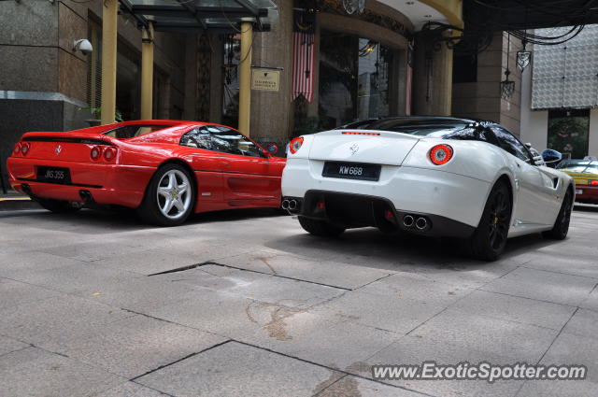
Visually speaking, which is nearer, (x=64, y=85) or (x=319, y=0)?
(x=64, y=85)

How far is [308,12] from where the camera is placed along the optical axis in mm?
16359

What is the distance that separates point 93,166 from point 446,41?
1897 centimetres

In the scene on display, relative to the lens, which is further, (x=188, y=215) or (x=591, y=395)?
(x=188, y=215)

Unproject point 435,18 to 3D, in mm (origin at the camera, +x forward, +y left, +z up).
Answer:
(20969, -4950, 6522)

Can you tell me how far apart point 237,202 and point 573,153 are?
29.9 m

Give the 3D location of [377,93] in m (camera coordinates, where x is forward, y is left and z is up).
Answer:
(21.45, -2.92, 3.87)

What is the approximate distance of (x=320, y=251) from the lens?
4.90 metres

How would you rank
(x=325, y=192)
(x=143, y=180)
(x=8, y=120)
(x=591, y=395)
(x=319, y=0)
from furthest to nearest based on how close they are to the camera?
(x=319, y=0)
(x=8, y=120)
(x=143, y=180)
(x=325, y=192)
(x=591, y=395)

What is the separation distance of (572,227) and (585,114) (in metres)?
26.4

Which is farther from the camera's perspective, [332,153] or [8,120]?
[8,120]

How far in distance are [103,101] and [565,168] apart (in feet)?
35.5

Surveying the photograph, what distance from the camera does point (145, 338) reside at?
8.29 ft

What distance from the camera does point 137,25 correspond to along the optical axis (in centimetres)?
1172

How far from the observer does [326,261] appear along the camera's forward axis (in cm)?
448

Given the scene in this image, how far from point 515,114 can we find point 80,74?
2648cm

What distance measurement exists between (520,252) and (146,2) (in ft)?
27.2

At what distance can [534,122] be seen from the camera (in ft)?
109

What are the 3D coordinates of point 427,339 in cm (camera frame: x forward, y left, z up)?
(267, -59, -65)

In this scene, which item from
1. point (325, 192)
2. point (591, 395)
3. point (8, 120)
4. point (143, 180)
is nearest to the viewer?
point (591, 395)

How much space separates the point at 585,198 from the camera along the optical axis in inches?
531

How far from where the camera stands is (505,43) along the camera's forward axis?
2916 centimetres

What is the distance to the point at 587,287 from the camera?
157 inches
